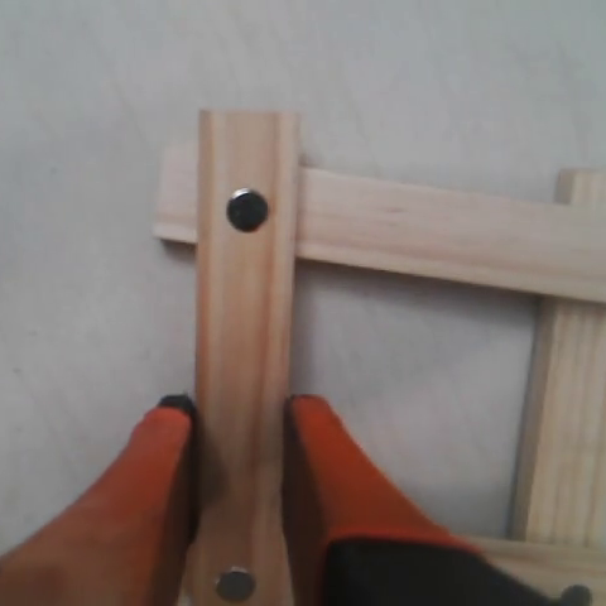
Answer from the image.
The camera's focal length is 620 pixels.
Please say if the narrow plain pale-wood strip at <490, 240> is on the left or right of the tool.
right
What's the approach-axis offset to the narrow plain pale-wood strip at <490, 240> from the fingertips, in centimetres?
1.2 centimetres
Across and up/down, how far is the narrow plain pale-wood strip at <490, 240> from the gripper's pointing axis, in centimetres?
4.7 centimetres right / 3.7 centimetres up
